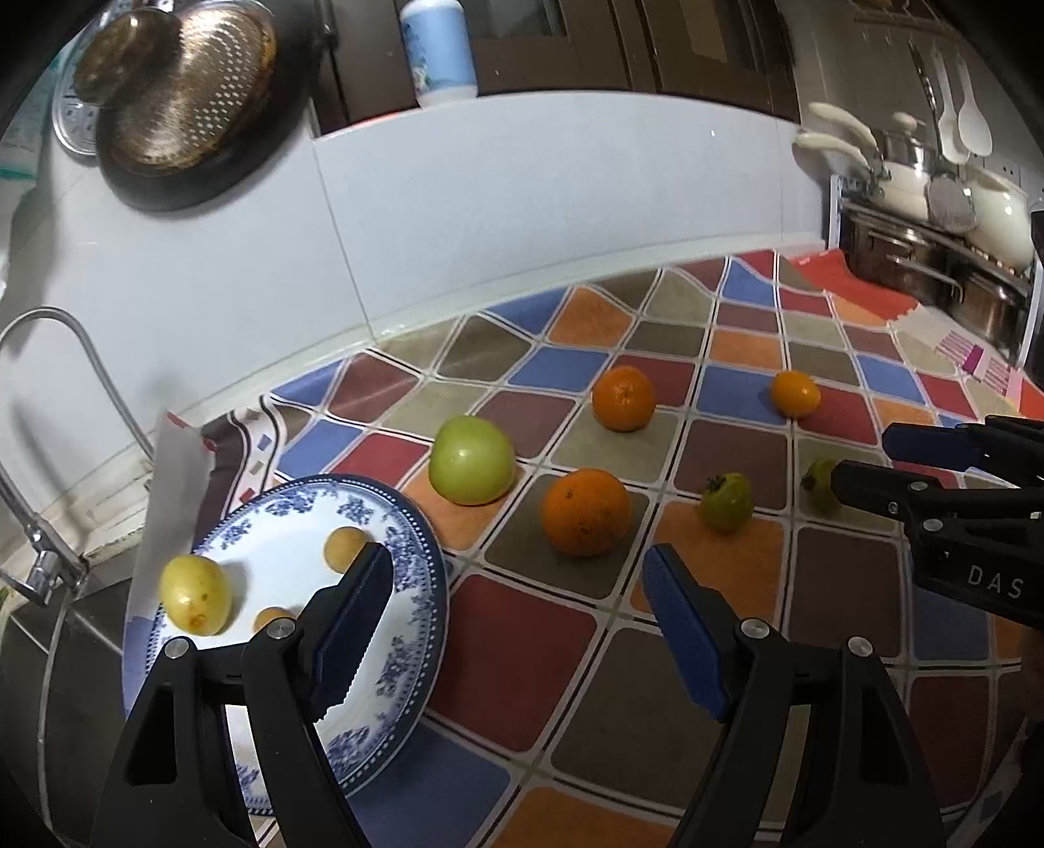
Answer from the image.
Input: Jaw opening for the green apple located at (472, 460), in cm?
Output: 4.8cm
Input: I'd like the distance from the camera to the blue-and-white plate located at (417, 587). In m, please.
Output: 0.177m
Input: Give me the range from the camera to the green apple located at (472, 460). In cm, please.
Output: 20.5cm
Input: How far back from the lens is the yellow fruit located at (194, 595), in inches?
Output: 6.1in
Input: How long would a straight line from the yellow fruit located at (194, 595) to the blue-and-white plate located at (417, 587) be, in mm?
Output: 132mm
